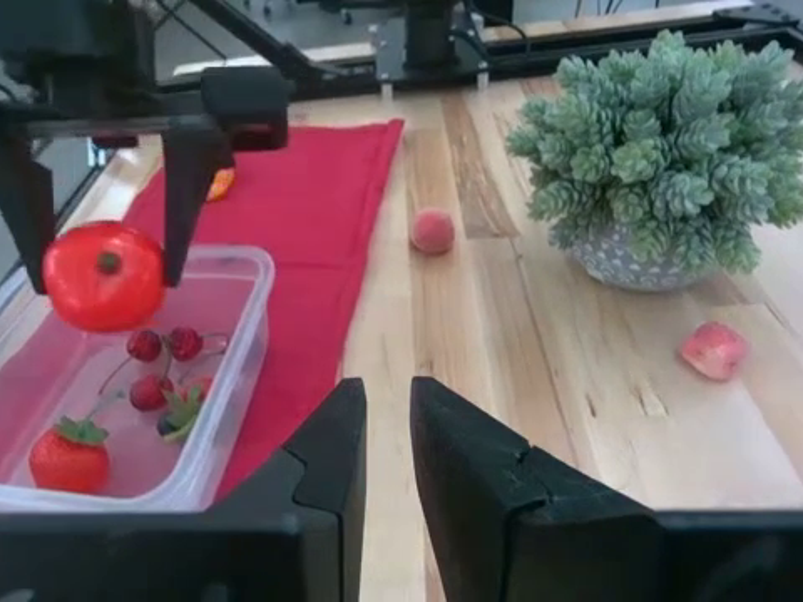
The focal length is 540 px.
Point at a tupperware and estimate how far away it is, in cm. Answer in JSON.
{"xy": [24, 370], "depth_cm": 32.8}
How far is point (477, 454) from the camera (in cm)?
7.2
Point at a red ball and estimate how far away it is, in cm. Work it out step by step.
Pixel: (432, 224)
Opposite edges: (433, 209), (433, 253)
Span in the image = 253 - 209 = 44 px
Actual span ~ 3.2 cm
Depth = focal length * actual span / span in the image = 540 * 3.2 / 44 = 39.3 cm
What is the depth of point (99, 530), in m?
0.035
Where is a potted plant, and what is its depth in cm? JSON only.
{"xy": [671, 141], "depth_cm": 26.7}
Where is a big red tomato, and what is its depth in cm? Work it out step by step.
Pixel: (102, 266)
Opposite edges: (44, 279), (161, 274)
Span in the image = sqrt((161 - 44)**2 + (279 - 274)**2) = 117 px
Actual span ~ 5.3 cm
Depth = focal length * actual span / span in the image = 540 * 5.3 / 117 = 24.5 cm
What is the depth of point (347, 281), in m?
0.388
